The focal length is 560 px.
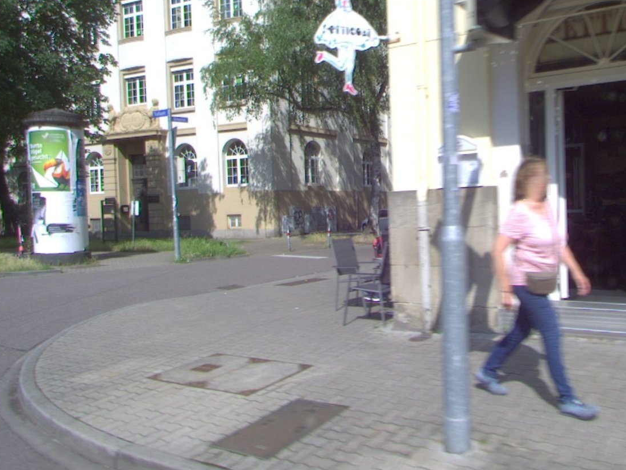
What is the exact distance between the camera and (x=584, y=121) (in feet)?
47.9

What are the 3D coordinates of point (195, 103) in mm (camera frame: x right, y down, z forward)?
(-6078, -6678, 30510)

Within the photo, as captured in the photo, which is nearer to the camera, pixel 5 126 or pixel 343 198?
pixel 5 126

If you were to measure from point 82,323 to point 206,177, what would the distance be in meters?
22.3

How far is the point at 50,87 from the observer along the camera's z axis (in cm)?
2157

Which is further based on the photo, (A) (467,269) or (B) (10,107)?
(B) (10,107)

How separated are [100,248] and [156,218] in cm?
905

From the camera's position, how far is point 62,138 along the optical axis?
676 inches

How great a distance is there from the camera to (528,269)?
12.0ft

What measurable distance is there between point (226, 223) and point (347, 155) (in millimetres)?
8212

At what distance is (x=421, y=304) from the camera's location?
20.4ft

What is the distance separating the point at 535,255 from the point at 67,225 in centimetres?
1606

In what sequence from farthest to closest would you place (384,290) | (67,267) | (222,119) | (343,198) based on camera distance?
(343,198), (222,119), (67,267), (384,290)

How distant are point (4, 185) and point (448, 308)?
41442mm

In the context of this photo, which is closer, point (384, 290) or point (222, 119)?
point (384, 290)

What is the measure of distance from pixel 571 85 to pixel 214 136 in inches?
1014

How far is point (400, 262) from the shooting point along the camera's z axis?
633 cm

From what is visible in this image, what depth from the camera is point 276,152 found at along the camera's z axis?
2831 centimetres

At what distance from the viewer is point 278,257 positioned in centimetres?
1876

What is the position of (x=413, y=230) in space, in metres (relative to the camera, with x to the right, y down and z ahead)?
(1.14, -0.05, 6.20)

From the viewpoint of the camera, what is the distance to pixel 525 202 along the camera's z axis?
373cm

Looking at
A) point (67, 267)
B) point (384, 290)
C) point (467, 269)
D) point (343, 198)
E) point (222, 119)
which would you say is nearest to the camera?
point (467, 269)

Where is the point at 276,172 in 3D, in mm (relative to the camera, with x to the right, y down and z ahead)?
(-1728, -2987, 28327)
